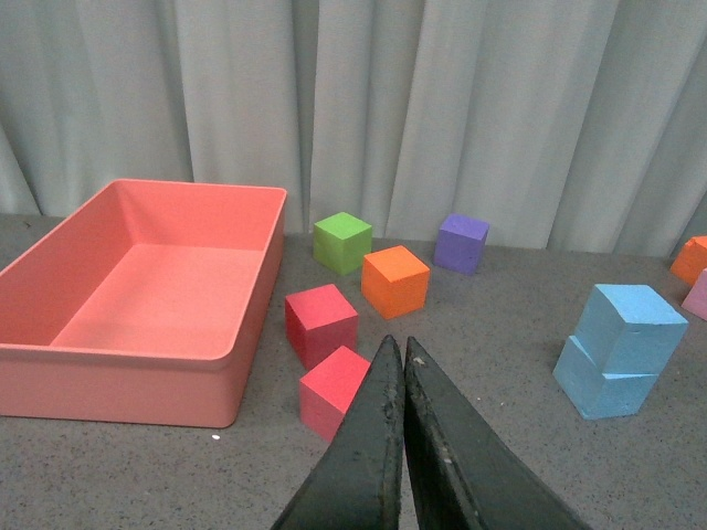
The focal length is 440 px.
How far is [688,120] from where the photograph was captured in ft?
2.05

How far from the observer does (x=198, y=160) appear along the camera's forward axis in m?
0.67

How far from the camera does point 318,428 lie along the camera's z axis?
40.0cm

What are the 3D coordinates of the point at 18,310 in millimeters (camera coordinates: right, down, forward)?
(-330, 39, 430)

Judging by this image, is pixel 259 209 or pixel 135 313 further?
pixel 259 209

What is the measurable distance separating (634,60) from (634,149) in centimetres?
12.0

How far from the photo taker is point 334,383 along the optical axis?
0.38 meters

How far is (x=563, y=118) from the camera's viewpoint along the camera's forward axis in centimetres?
61.0

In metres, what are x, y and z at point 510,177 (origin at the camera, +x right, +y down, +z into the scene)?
(0.238, -0.142, 0.662)

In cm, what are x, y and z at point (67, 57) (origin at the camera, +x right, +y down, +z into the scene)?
(-39.7, -29.8, 60.9)

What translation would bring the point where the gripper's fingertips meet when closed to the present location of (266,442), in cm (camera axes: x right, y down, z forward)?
(-8.8, 13.6, 29.6)

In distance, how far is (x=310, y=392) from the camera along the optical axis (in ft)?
1.25

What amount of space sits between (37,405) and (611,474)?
0.52 m

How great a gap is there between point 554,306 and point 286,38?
0.50m

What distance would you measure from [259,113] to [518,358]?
18.58 inches

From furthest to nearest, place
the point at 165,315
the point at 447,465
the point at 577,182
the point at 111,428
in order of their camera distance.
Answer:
1. the point at 577,182
2. the point at 165,315
3. the point at 111,428
4. the point at 447,465

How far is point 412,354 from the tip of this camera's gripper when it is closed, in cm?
1.0

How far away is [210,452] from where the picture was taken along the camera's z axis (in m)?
0.39

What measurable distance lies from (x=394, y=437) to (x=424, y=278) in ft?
1.59

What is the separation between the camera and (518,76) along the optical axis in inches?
23.18

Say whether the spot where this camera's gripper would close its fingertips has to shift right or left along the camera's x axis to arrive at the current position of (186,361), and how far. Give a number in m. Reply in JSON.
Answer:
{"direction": "left", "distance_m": 0.139}

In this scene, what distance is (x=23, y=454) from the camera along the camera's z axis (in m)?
0.37

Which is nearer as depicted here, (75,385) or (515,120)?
(75,385)

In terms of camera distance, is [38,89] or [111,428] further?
[38,89]

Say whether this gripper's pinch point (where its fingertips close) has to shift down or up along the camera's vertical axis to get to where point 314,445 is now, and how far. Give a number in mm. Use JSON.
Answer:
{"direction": "down", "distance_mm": 139}

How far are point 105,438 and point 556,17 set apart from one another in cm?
68.4

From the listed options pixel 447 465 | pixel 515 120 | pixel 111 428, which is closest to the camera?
pixel 447 465
